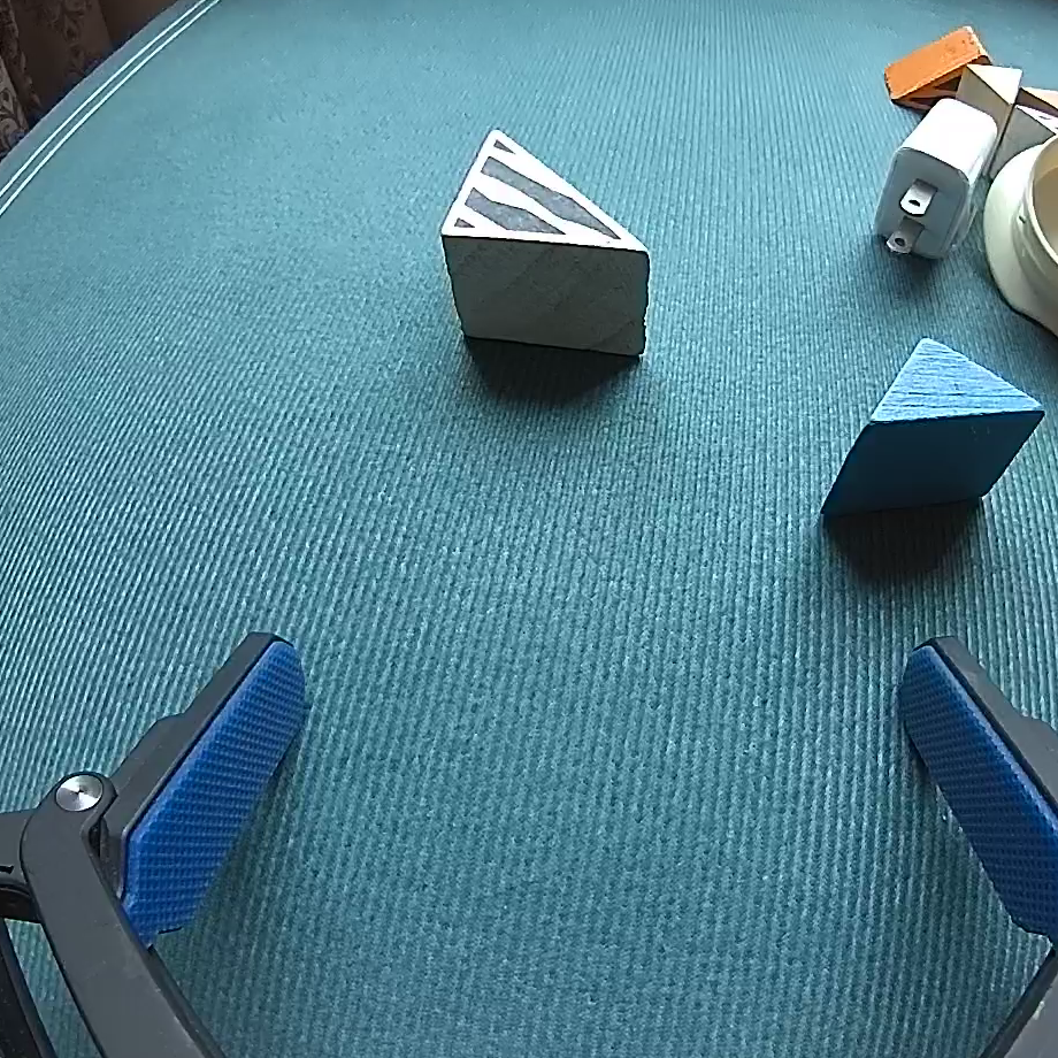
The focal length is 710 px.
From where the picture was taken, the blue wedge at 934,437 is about 4.2 inches away.
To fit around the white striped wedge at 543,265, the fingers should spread 1.6 inches.
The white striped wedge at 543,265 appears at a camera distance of 5.2 inches.
